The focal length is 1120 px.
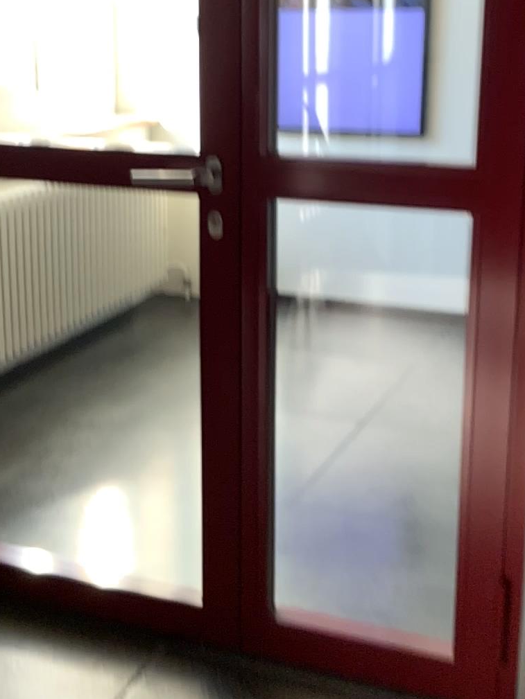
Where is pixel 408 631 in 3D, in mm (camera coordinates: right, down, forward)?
(315, 607, 2476)

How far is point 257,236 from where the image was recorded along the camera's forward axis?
2.20 metres

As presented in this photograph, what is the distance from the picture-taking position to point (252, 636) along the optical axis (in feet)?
8.05

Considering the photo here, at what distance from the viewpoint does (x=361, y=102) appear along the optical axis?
4.78 metres

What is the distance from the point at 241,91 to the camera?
2117mm

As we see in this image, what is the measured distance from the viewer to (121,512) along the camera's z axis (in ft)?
10.2

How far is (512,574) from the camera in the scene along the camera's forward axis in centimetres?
220

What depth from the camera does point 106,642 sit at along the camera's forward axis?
257 cm

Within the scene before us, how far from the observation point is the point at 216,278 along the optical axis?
7.39 ft

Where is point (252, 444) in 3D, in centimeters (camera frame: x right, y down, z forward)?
(-2, 20, 233)

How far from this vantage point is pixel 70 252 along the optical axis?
446 centimetres
